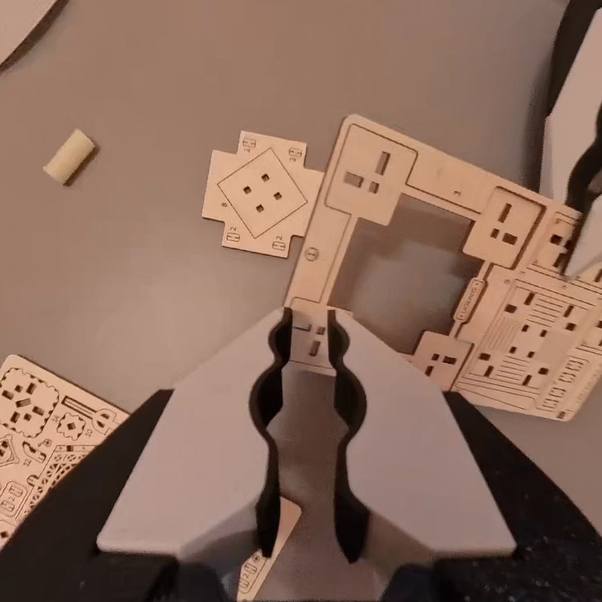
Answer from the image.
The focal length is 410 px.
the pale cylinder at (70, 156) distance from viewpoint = 21 cm
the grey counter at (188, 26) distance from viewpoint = 22 cm
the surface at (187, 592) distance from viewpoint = 5 cm
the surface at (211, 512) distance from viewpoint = 6 cm
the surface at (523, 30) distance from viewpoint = 23 cm
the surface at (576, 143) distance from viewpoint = 17 cm
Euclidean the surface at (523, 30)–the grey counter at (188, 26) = 17 cm
